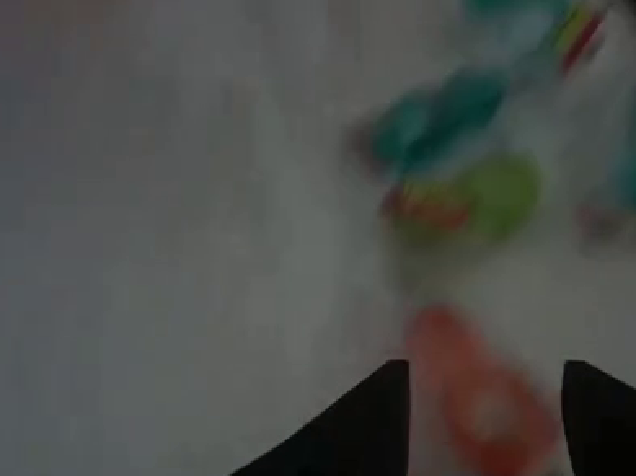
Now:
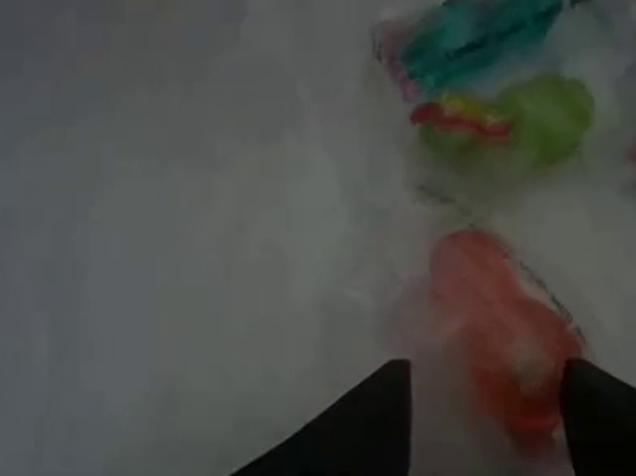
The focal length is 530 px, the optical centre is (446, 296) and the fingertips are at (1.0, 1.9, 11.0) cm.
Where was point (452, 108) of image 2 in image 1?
[414, 198]
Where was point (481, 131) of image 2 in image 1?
[441, 219]
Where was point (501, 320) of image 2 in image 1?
[472, 388]
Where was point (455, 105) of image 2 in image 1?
[417, 194]
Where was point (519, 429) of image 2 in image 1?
out of view
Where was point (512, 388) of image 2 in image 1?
[485, 446]
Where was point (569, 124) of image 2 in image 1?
[520, 199]
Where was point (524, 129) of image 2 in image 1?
[479, 211]
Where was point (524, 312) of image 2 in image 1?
[490, 380]
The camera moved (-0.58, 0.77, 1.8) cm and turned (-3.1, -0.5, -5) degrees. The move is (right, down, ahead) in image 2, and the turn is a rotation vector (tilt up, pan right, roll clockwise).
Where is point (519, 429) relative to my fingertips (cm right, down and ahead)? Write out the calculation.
Match in image 1: out of view, so can't triangulate
Estimated depth: about 11.5 cm
Right of the camera = (x - centre x) * depth / focal length = (519 - 446) * 11.5 / 530 = 1.6 cm
Down from the camera = (y - centre y) * depth / focal length = (429 - 296) * 11.5 / 530 = 2.9 cm
Offset = (right, down, depth) - fingertips = (1.6, 2.9, 11.5) - (1.0, 1.9, 11.0) = (0.6, 1.0, 0.5) cm
If I closed now, would that point be between the fingertips? maybe
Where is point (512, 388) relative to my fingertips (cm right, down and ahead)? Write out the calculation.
Match in image 1: (485, 446)
Lens distortion: small
Corrected for the turn = (485, 446) rotated by (3.1, 0.5, 5) degrees = (477, 419)
Parallax in x = 477 - 512 = -35 px
Pixels from centre = 477 - 446 = 31 px
Depth = (focal length * move right - pixels from centre * move ahead) / parallax = (530 * (-0.58) - 31 * 1.8) / (-35) = (-307.4 - 55.8) / (-35) = -363.2 / (-35) = 10.4 cm
Right of the camera = (x - centre x) * depth / focal length = (512 - 446) * 10.4 / 530 = 1.3 cm
Down from the camera = (y - centre y) * depth / focal length = (388 - 296) * 10.4 / 530 = 1.8 cm
Offset = (right, down, depth) - fingertips = (1.3, 1.8, 10.4) - (1.0, 1.9, 11.0) = (0.3, -0.1, -0.6) cm
If I closed now, would that point be between the fingertips? yes
